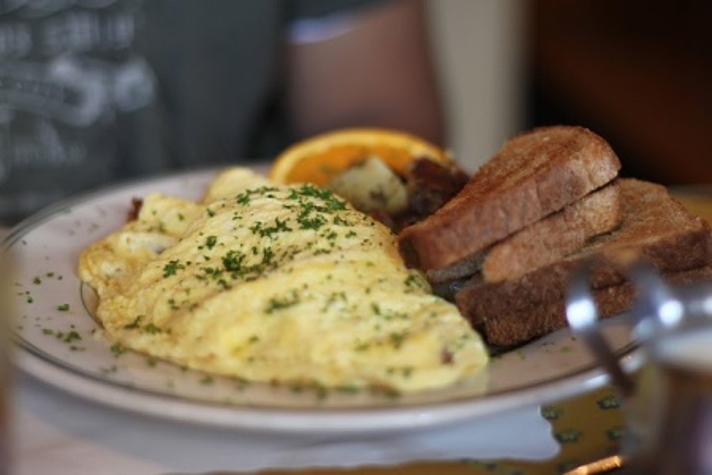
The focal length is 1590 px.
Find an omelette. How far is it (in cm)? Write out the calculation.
Location: (276, 292)
Edges: (86, 250), (481, 339)
Apparent size = √((481 − 86)² + (339 − 250)²) = 405 px
Real size ≈ 16.0 cm
Distance from the camera = focal length × real size / apparent size = 1590 × 16.0 / 405 = 62.8 cm
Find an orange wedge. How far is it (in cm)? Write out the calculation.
Location: (350, 154)
Edges: (272, 165), (443, 151)
Apparent size = √((443 − 272)² + (165 − 151)²) = 172 px
Real size ≈ 9.3 cm
Distance from the camera = focal length × real size / apparent size = 1590 × 9.3 / 172 = 86.0 cm
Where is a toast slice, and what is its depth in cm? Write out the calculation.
Location: (511, 193)
Edges: (404, 258), (603, 140)
Apparent size = √((603 − 404)² + (258 − 140)²) = 231 px
Real size ≈ 9.6 cm
Distance from the camera = focal length × real size / apparent size = 1590 × 9.6 / 231 = 66.1 cm
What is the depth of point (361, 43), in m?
1.144
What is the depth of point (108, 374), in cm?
59.8
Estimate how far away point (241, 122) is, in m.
1.122
